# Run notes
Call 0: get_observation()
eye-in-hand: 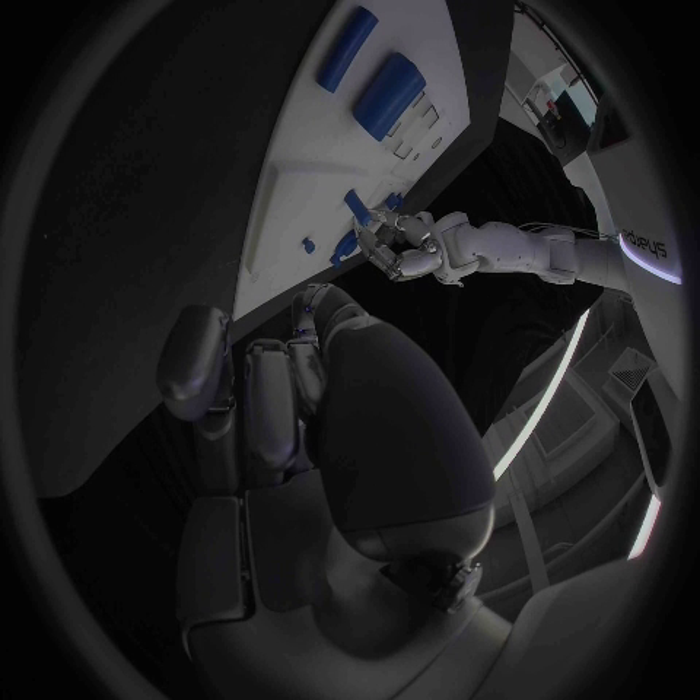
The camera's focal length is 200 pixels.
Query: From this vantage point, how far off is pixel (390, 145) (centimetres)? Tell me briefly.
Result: About 17.0 centimetres.
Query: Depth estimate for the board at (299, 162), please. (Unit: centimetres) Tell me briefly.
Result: It's roughly 13.0 centimetres from the lens.
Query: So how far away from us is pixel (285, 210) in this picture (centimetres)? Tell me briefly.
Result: Close to 15.2 centimetres.
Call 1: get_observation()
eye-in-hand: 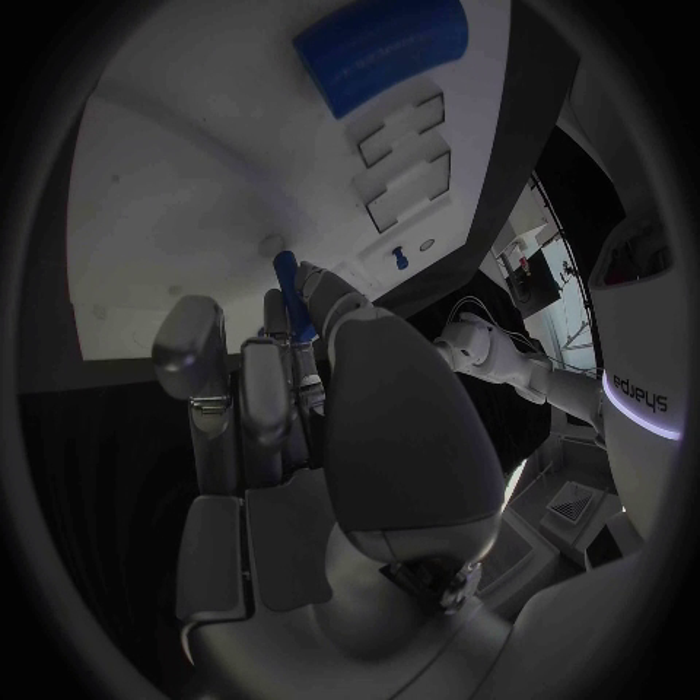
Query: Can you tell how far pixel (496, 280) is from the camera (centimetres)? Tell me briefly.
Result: Depth: 127.4 centimetres.
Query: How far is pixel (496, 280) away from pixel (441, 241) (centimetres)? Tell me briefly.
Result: I'd say 153.7 centimetres.
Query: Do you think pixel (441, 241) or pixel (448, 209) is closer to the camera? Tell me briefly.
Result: Pixel (448, 209), I think.
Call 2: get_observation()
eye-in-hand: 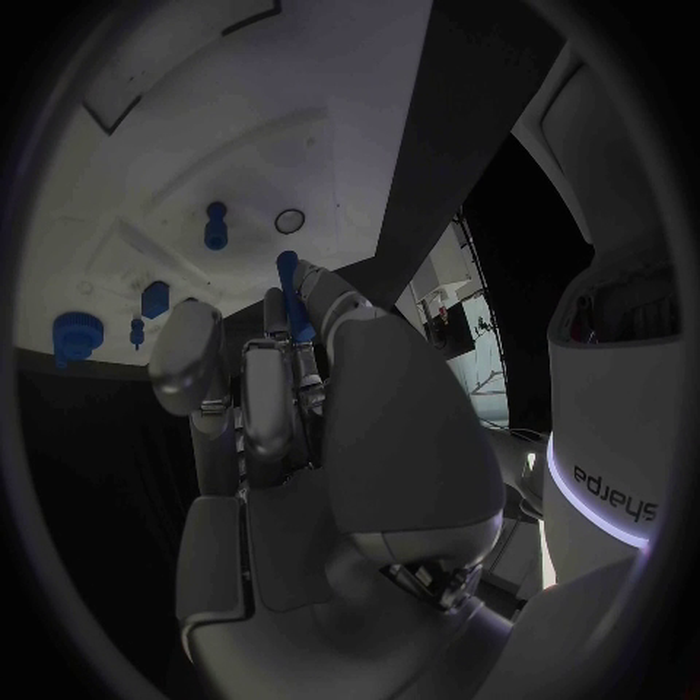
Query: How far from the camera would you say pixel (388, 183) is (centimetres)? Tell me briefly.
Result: Depth: 12.6 centimetres.
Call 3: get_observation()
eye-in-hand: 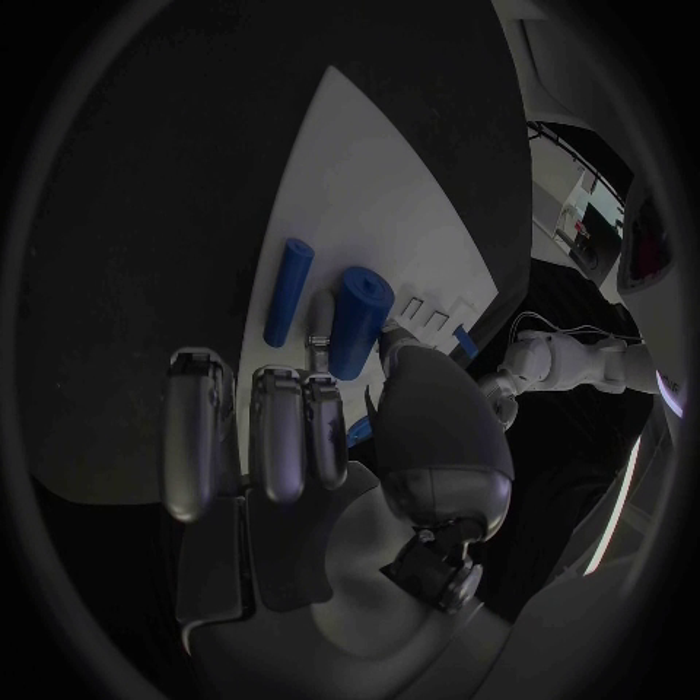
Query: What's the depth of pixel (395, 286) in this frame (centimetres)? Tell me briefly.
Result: About 14.4 centimetres.
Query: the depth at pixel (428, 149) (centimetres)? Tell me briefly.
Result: Approximately 8.4 centimetres.
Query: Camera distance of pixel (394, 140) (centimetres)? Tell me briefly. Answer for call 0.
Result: That's 16.4 centimetres.
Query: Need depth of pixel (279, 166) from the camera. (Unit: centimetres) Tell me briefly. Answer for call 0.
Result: 11.5 centimetres from the camera.
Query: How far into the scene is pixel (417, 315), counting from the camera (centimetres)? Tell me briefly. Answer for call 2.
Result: It's 157.8 centimetres away.
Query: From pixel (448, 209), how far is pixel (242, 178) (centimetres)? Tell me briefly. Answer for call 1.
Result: Roughly 19.7 centimetres.
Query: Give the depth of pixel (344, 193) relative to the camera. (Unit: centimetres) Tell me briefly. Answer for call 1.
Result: 12.3 centimetres, roughly.
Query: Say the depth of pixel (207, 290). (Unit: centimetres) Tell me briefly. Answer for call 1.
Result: That's 12.4 centimetres.
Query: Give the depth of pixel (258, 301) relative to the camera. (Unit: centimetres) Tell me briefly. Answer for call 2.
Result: Around 22.4 centimetres.
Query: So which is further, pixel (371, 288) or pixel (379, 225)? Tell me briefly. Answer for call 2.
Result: It's pixel (371, 288).
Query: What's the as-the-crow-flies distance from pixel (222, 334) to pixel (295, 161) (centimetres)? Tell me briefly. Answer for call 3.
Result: 9.2 centimetres or so.
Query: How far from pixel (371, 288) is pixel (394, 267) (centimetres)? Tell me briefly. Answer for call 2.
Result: That's roughly 6.0 centimetres.
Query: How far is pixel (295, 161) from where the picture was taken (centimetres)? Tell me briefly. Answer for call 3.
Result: Pixel (295, 161) sits about 6.6 centimetres away.
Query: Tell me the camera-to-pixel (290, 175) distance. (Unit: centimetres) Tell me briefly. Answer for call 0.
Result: About 12.3 centimetres.
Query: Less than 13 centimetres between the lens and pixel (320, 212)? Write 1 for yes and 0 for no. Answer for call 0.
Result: 0
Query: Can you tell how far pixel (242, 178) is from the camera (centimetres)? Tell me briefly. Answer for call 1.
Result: It's 7.3 centimetres away.
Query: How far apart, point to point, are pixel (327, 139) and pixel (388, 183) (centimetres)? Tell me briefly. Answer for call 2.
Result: Best guess: 6.3 centimetres.
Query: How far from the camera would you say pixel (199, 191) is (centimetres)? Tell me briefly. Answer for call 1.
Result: 6.4 centimetres from the camera.
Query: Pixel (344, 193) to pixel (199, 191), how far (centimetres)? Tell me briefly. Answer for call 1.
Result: Approximately 9.4 centimetres.
